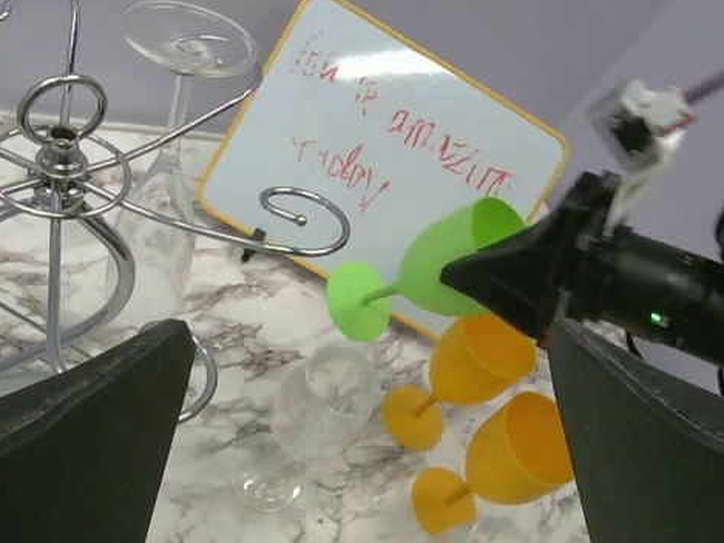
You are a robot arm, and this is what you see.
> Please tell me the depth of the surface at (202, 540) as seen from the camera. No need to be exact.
Close to 500 millimetres.
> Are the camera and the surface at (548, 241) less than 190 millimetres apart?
No.
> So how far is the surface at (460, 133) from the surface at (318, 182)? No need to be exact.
Estimated: 171 millimetres.
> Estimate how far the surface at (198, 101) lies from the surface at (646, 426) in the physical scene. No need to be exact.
They're about 756 millimetres apart.
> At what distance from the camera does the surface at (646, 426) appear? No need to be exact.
The depth is 91 millimetres.
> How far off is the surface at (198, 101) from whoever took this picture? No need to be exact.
I'd say 764 millimetres.
